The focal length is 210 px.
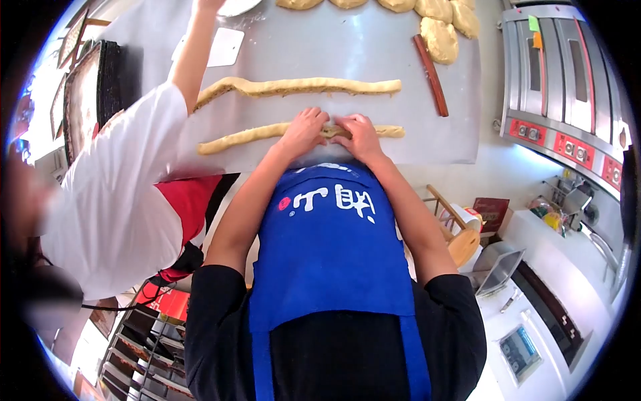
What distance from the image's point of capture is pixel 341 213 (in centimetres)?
35.1

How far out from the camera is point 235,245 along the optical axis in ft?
1.175

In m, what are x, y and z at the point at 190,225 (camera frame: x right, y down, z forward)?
(-0.376, 0.081, 0.498)

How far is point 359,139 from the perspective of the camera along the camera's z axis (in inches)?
18.59

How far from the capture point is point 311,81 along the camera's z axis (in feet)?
1.575

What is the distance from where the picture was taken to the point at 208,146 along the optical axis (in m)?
0.503

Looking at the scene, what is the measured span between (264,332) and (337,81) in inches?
22.00

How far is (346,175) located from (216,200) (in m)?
0.595

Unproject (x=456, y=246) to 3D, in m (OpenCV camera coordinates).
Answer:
(0.737, 0.275, 0.936)

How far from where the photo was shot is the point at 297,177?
0.485 meters

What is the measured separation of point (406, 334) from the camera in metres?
0.177

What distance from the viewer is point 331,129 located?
1.749 feet

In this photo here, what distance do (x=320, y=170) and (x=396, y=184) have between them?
18.1 cm

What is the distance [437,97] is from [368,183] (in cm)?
37.9

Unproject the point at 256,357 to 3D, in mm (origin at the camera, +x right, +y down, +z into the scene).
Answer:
(-71, 173, 163)

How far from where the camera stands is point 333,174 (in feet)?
1.531
